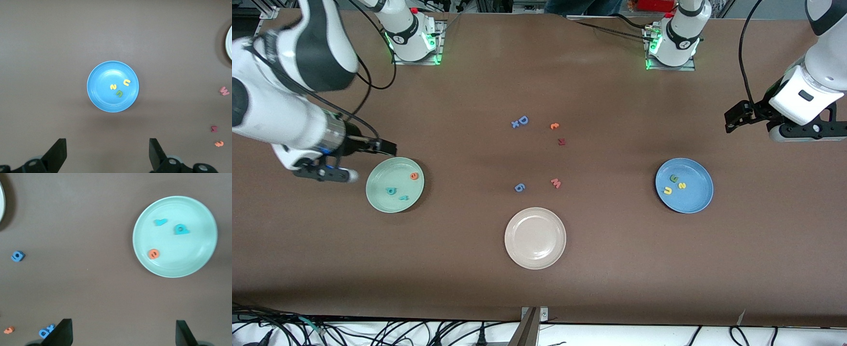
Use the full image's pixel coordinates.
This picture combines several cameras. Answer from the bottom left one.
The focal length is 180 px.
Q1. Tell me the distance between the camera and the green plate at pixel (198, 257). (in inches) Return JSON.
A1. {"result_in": 17.4}

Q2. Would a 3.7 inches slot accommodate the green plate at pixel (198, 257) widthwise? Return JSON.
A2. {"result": false}

